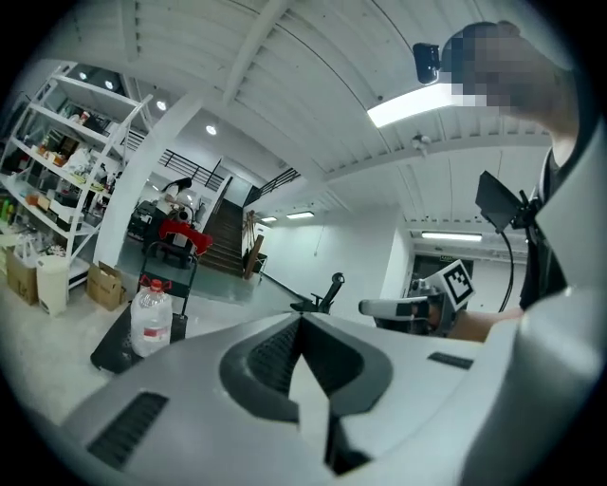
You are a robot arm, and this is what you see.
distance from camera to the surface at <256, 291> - 2.87 m
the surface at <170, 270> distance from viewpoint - 1.85 m
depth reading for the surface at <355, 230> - 3.10 m
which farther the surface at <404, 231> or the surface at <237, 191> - the surface at <237, 191>
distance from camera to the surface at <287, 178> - 4.43 m
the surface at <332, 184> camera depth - 2.57 m
